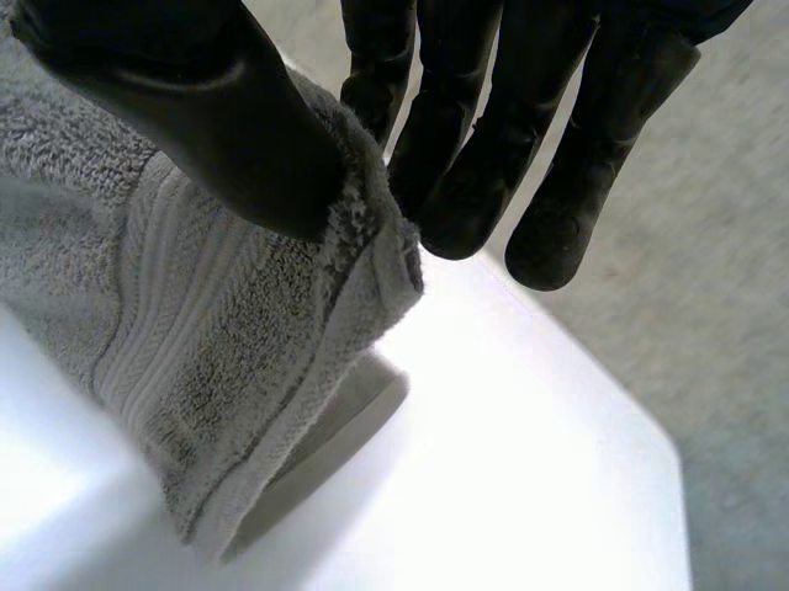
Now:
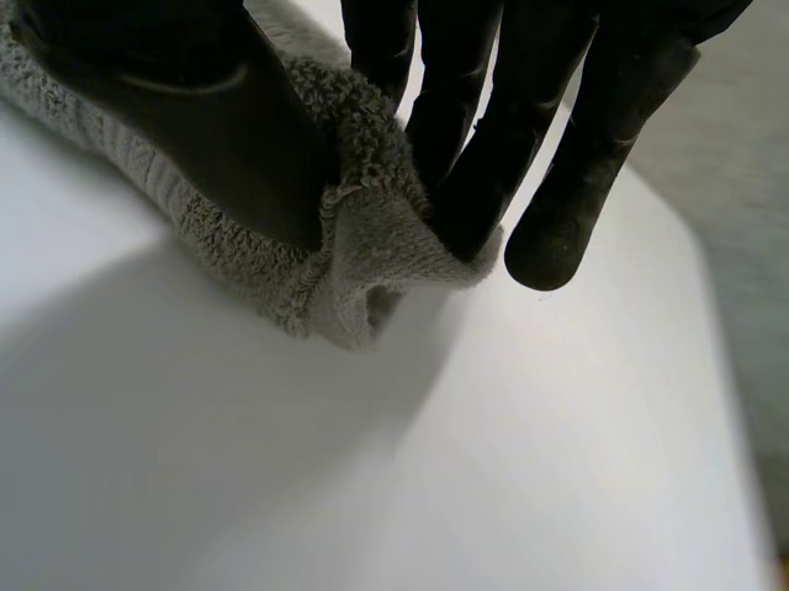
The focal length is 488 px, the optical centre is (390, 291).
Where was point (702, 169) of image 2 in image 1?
[739, 382]
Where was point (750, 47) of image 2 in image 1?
[769, 288]
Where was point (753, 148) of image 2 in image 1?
[786, 369]
